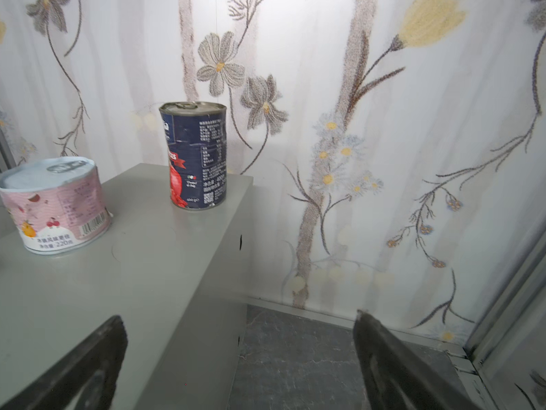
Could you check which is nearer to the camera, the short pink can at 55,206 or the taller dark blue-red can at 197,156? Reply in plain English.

Depth-wise, of the short pink can at 55,206 and the taller dark blue-red can at 197,156, the nearer is the short pink can.

